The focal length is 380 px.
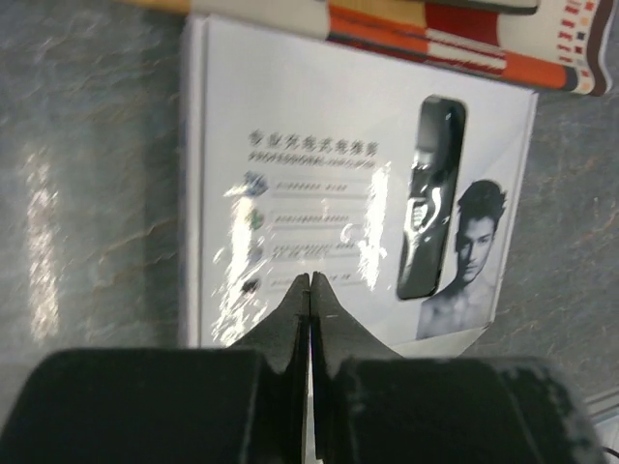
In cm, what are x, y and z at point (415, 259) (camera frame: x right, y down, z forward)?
(7.6, 2.0, 28.7)

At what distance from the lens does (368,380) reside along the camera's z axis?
1.29 inches

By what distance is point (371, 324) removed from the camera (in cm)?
28.3

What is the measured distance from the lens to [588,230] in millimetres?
503

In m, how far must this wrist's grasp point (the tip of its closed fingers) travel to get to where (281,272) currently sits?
0.091

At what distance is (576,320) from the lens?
547 millimetres

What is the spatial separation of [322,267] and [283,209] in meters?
0.049

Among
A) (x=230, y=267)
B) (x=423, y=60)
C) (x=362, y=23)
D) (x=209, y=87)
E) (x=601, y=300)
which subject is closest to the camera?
(x=209, y=87)

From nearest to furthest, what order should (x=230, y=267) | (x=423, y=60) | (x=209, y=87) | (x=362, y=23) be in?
1. (x=209, y=87)
2. (x=230, y=267)
3. (x=362, y=23)
4. (x=423, y=60)

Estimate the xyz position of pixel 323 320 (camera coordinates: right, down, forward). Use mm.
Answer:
(2, 22, 96)

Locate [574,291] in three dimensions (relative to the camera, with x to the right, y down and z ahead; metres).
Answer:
(0.364, 0.081, 0.525)

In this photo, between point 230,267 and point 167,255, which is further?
point 167,255

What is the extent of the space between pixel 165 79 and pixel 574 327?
0.612 metres

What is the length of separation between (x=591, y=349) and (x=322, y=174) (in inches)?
23.67

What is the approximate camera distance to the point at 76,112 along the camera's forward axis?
0.722ft

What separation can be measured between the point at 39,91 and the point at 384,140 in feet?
0.672

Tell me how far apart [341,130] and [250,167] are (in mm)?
62

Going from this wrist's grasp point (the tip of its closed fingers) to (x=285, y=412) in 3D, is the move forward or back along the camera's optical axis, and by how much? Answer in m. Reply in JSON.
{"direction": "back", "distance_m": 0.094}

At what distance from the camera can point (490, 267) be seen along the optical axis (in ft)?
1.083

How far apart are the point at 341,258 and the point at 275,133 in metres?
0.094

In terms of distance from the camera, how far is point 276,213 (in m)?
0.226

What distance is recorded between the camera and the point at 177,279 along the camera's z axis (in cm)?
27.0

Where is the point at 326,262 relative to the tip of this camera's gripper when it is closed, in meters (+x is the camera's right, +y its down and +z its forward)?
(0.009, 0.000, 0.102)

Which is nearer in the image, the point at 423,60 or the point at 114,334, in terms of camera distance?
the point at 114,334

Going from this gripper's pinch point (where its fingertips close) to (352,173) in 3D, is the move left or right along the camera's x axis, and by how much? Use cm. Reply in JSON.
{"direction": "right", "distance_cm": 2.6}

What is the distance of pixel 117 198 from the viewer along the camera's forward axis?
0.241 m

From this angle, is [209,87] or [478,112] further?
[478,112]
